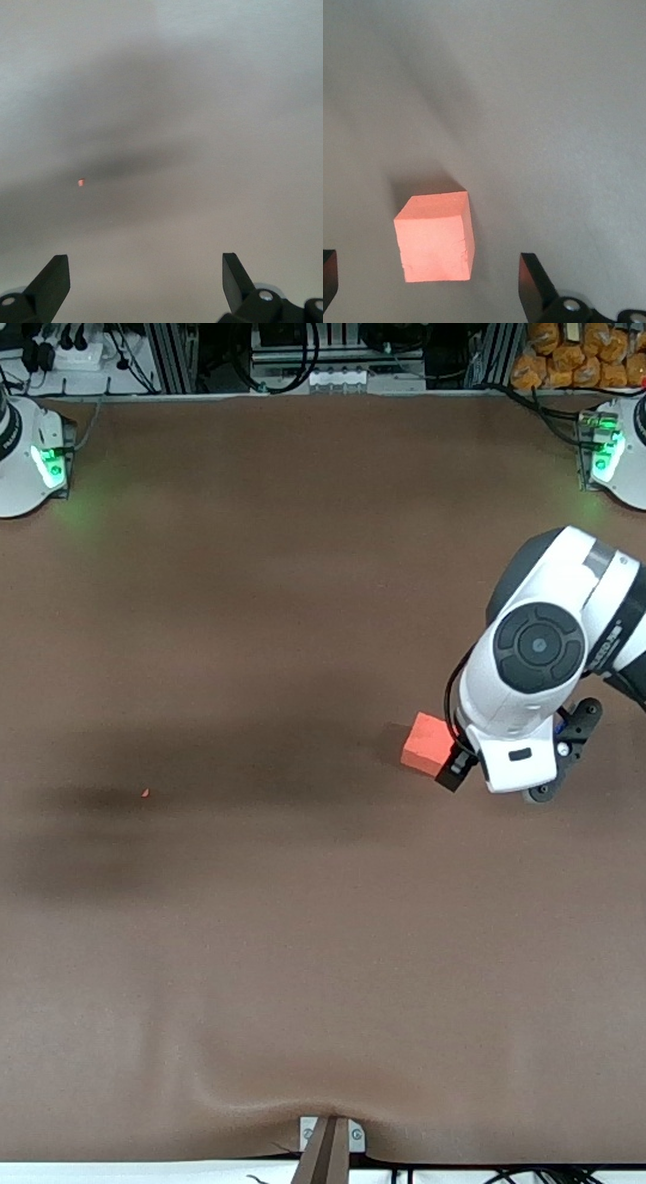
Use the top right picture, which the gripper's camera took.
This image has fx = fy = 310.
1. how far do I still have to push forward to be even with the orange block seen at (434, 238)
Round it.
about 10 centimetres
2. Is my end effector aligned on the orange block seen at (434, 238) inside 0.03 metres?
yes
